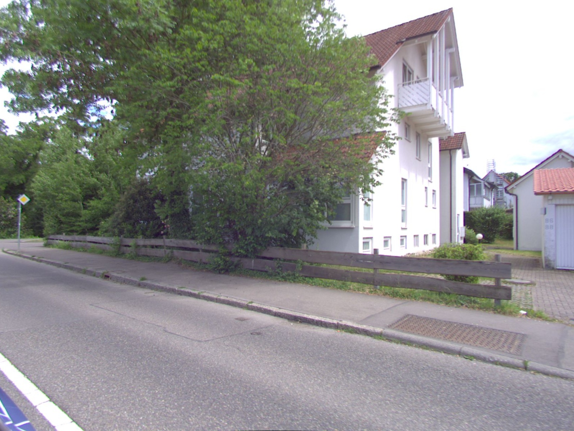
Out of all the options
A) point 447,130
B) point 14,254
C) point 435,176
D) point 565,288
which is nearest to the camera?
point 565,288

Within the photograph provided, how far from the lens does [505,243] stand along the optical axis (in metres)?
30.5

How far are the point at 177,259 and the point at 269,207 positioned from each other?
15.0 ft

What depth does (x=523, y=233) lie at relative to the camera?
23.1 meters

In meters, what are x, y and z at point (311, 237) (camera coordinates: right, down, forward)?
(0.75, 0.64, 10.86)

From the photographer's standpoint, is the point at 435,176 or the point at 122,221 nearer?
the point at 122,221

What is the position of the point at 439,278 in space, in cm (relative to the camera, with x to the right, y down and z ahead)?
(407, 164, 971)

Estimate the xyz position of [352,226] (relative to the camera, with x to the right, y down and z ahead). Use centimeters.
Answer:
(232, 37, 1287)

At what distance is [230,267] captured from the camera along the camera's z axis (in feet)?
33.5

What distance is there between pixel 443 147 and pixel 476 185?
51.4 feet

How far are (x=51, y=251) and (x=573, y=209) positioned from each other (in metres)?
22.5

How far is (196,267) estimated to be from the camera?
1101 cm

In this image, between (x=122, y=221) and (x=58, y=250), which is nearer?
(x=122, y=221)

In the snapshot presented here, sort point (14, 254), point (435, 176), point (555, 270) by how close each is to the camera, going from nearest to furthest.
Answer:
point (555, 270), point (14, 254), point (435, 176)

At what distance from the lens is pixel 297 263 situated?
28.8 feet

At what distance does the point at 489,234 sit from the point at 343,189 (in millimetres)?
24926

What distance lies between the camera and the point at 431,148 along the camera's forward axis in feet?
73.2

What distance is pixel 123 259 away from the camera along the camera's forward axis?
13.7 metres

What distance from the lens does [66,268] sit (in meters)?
12.4

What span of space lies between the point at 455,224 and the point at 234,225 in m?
19.3

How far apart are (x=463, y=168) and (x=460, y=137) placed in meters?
2.84

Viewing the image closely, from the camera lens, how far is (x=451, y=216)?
24733 mm

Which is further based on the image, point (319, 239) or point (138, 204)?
point (138, 204)
